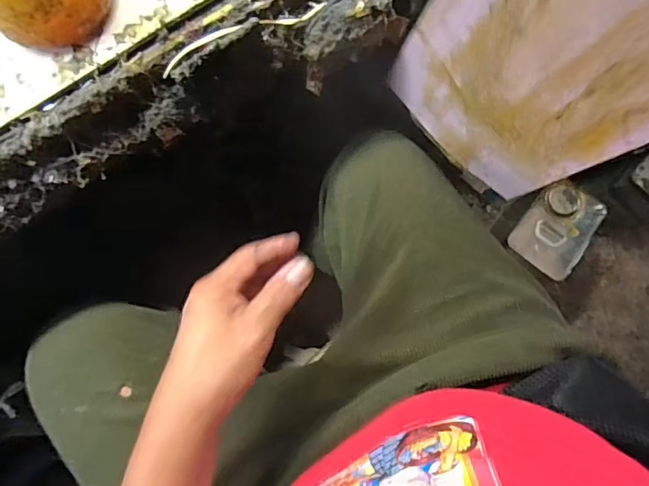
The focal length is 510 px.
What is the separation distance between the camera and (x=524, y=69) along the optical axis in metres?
0.352

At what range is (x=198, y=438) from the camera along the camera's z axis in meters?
0.340

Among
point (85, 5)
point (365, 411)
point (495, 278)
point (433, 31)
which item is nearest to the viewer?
point (85, 5)

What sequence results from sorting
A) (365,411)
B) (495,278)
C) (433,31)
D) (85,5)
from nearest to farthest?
(85,5) → (433,31) → (365,411) → (495,278)

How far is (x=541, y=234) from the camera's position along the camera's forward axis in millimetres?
798

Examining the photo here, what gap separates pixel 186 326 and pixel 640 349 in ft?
3.113

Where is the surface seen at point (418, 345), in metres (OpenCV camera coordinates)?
(0.085, 0.088, 0.472)

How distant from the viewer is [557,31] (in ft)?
1.004

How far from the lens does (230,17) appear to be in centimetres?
37.4

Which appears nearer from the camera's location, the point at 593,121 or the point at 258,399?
the point at 593,121

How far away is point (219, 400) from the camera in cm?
34.5

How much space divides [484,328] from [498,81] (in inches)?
8.46

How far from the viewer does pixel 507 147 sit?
0.441 metres

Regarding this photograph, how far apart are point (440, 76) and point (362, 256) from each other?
0.639ft

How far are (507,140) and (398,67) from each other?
13.1 centimetres

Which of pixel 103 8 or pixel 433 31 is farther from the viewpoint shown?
pixel 433 31

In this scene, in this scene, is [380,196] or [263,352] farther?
[380,196]

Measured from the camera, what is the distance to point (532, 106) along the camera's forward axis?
37.7cm

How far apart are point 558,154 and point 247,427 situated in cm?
34.5

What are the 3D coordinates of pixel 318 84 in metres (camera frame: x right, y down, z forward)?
(-0.005, -0.144, 0.446)

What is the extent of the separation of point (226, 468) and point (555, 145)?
0.376 m

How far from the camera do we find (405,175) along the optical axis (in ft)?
1.703

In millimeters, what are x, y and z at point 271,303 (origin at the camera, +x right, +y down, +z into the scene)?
(-36, 39, 369)
